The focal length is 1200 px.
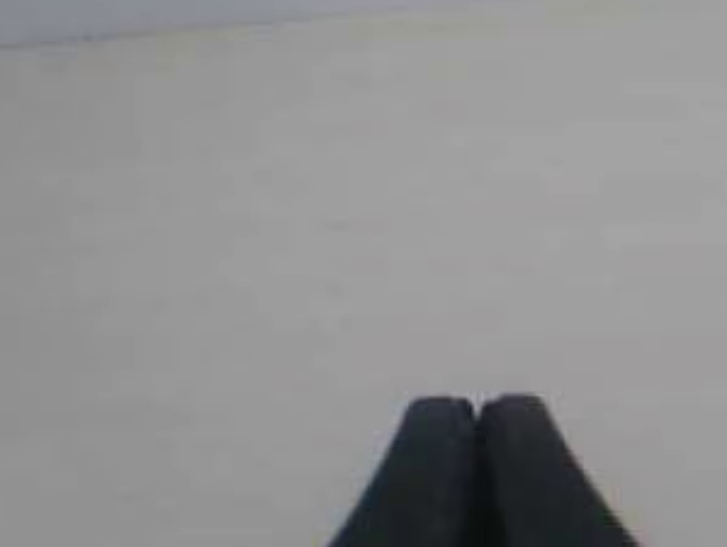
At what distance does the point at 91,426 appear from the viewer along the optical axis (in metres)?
0.44

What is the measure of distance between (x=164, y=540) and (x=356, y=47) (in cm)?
35.8

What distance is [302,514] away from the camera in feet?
1.28

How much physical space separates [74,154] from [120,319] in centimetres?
15.0

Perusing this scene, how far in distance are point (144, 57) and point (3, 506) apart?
1.132ft

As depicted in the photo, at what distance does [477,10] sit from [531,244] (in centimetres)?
24.8

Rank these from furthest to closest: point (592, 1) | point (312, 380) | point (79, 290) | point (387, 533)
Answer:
point (592, 1)
point (79, 290)
point (312, 380)
point (387, 533)

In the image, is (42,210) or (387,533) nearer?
(387,533)

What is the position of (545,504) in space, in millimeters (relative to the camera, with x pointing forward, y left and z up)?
(94, -14, -18)

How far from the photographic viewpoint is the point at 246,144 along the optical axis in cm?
59.2

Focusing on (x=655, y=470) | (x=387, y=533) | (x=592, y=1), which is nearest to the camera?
(x=387, y=533)

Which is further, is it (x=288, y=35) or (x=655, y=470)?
(x=288, y=35)

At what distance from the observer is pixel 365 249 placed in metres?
0.51

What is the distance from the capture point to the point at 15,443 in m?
0.44

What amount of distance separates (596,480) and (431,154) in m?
0.22

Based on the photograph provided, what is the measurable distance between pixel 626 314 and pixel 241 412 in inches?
5.71

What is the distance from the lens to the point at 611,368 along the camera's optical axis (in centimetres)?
42.4

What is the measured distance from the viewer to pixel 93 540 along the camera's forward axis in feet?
1.29

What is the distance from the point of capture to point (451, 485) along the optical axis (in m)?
0.10

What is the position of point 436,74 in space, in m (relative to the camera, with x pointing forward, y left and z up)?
(0.632, -0.039, 0.106)

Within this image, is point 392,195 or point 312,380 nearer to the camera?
point 312,380

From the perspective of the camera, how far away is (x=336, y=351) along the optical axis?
17.81 inches

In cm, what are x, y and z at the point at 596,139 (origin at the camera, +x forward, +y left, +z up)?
(55.5, -11.0, 6.3)
